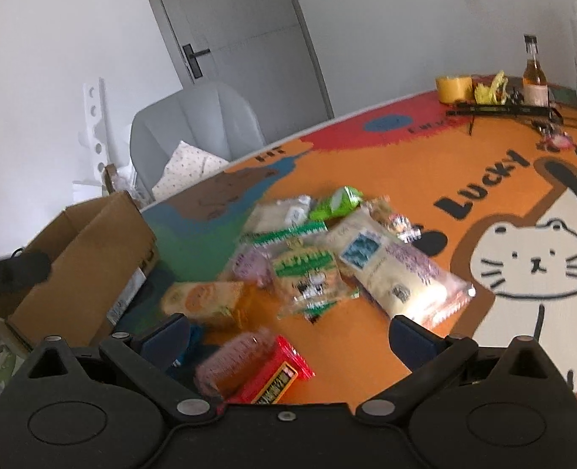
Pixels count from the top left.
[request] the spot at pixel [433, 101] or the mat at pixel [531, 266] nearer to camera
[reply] the mat at pixel [531, 266]
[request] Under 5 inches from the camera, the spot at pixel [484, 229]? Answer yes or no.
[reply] no
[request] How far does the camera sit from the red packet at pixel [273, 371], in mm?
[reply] about 175 millimeters
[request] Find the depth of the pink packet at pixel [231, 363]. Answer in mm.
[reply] about 193 millimeters
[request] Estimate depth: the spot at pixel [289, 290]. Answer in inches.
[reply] about 9.0 inches
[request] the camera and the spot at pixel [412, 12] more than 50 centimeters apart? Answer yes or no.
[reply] yes
